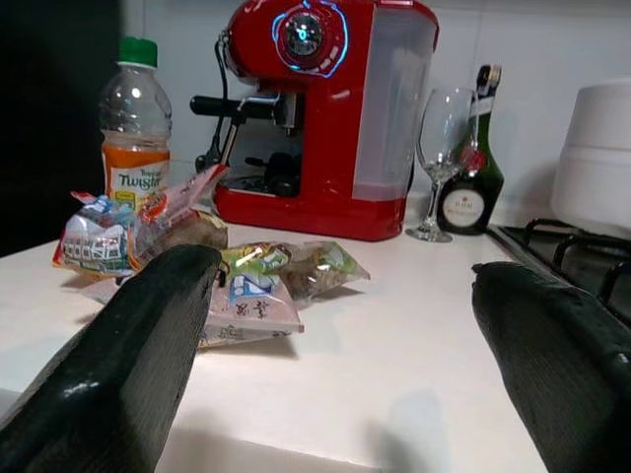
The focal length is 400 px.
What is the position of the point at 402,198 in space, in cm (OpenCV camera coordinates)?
(11.6, -4.3, 52.2)

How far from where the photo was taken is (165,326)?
0.069 metres

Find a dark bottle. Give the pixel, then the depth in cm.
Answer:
(472, 176), 55.1 cm

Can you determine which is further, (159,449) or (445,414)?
(445,414)

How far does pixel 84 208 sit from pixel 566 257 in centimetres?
47.7

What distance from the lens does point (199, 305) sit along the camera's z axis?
90mm

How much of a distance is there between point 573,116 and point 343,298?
405mm

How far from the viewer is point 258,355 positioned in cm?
21.4

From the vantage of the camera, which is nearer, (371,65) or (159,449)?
(159,449)

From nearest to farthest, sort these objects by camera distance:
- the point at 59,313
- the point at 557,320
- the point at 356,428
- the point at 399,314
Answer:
1. the point at 557,320
2. the point at 356,428
3. the point at 59,313
4. the point at 399,314

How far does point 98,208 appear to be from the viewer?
10.30 inches

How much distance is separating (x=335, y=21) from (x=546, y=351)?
45.1 cm

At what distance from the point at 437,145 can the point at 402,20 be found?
0.571 ft

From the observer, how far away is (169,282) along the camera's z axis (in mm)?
76

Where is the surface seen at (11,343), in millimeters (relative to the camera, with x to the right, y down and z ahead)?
(-157, 58, 204)

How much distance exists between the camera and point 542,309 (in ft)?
0.240

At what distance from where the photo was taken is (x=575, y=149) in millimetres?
478

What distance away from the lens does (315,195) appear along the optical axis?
49.4 cm
